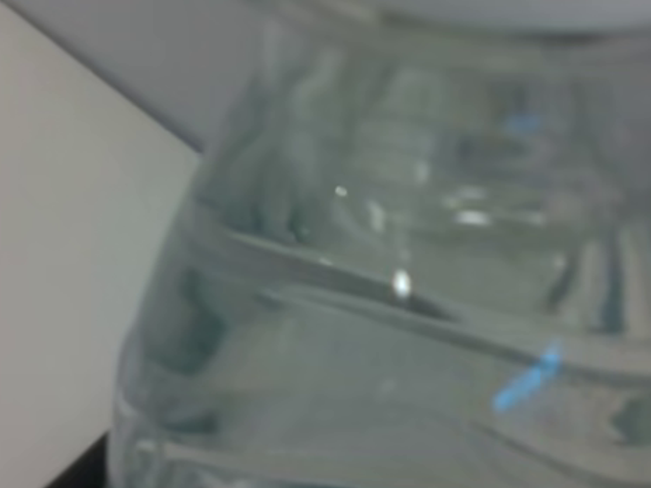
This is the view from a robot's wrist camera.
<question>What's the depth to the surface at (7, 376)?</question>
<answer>27.7 centimetres</answer>
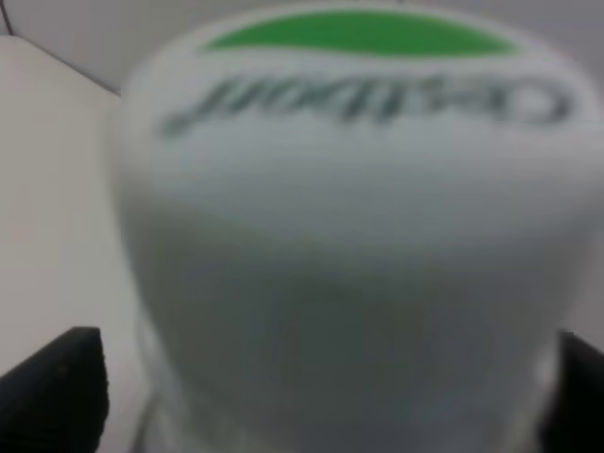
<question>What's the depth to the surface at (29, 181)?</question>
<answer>32.4 centimetres</answer>
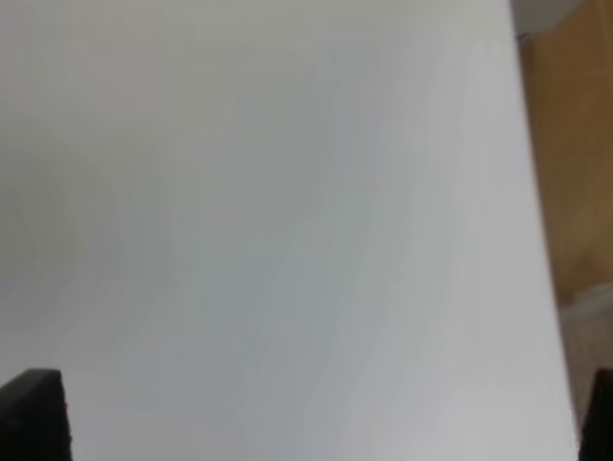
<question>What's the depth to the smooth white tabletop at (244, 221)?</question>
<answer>44.1 centimetres</answer>
